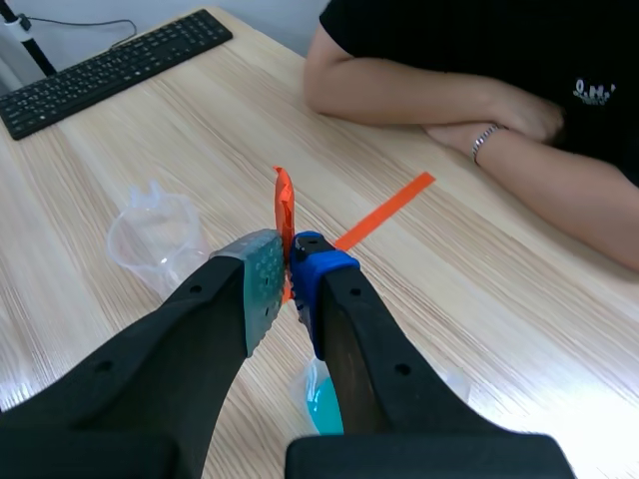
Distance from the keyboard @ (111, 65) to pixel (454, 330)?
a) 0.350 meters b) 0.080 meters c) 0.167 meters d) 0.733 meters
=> d) 0.733 meters
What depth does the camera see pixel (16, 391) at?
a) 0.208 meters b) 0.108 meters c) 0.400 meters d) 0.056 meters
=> c) 0.400 meters
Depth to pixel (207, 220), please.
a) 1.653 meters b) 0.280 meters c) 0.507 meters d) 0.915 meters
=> c) 0.507 meters
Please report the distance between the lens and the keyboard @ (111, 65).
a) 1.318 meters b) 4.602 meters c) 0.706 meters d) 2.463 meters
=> c) 0.706 meters
